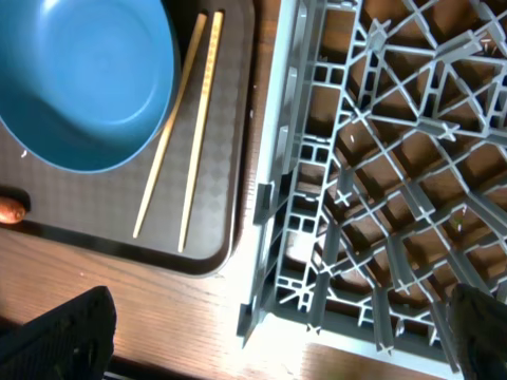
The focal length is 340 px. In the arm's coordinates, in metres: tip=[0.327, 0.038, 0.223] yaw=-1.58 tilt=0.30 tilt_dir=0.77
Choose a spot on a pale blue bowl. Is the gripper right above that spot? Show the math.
Pale blue bowl: pixel (78, 56)
Spot straight below the gripper: (326, 174)
Error right in the picture ≈ -0.252 m
Error up in the picture ≈ 0.109 m
Picture right, in the arm's axes = (cos(yaw), sin(yaw)) = (cos(-1.58), sin(-1.58)) = (-0.009, -1.000)
Picture up, in the arm's axes = (-sin(yaw), cos(yaw)) = (1.000, -0.009)
Move = error right · picture right + error up · picture up = -0.252 · (-0.009, -1.000) + 0.109 · (1.000, -0.009) = (0.111, 0.251) m
New position = tip + move = (0.327, 0.038) + (0.111, 0.251) = (0.438, 0.289) m
Length of the move = √(0.111² + 0.251²) = 0.274 m
Lined up (within 0.02 m)? 0.274 ≥ 0.02, so no
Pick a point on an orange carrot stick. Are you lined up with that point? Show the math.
Orange carrot stick: pixel (0, 209)
Spot straight below the gripper: (326, 174)
Error right in the picture ≈ -0.367 m
Error up in the picture ≈ -0.055 m
Picture right, in the arm's axes = (cos(yaw), sin(yaw)) = (cos(-1.58), sin(-1.58)) = (-0.009, -1.000)
Picture up, in the arm's axes = (-sin(yaw), cos(yaw)) = (1.000, -0.009)
Move = error right · picture right + error up · picture up = -0.367 · (-0.009, -1.000) + (-0.055) · (1.000, -0.009) = (-0.052, 0.367) m
New position = tip + move = (0.327, 0.038) + (-0.052, 0.367) = (0.275, 0.405) m
Length of the move = √((-0.052)² + 0.367²) = 0.371 m
Lined up (within 0.02 m)? 0.371 ≥ 0.02, so no
